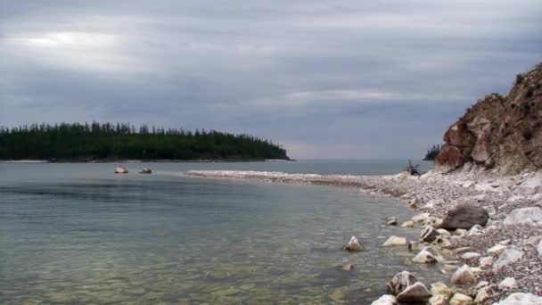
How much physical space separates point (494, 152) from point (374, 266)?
1243 inches

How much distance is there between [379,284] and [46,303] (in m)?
8.00

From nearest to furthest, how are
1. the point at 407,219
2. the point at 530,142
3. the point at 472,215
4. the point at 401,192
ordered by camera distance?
the point at 472,215 < the point at 407,219 < the point at 530,142 < the point at 401,192

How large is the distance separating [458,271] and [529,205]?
12.8 meters

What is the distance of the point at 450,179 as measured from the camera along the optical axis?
47.4 metres

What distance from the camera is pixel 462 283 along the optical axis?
531 inches

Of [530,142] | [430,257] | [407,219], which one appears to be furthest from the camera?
[530,142]

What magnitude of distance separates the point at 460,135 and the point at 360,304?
140 feet

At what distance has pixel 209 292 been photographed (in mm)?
13344

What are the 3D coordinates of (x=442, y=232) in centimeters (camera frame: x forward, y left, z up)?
(2103, -661, -307)

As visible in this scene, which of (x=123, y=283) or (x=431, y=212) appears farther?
(x=431, y=212)

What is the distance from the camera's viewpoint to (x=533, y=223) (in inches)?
731

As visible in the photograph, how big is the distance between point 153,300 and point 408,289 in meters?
5.84

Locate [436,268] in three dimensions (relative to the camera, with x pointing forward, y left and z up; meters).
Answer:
(15.31, -4.64, -3.26)

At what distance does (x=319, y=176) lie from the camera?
248 feet

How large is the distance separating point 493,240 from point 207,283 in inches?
371

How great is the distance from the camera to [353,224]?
2584 centimetres

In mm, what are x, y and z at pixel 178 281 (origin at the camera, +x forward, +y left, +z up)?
(14406, 2434, -3398)

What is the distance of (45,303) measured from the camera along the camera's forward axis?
12430 millimetres

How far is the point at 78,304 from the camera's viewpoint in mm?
12367

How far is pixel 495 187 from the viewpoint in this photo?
113 ft

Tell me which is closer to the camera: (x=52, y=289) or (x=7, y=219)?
(x=52, y=289)

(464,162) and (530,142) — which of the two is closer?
(530,142)
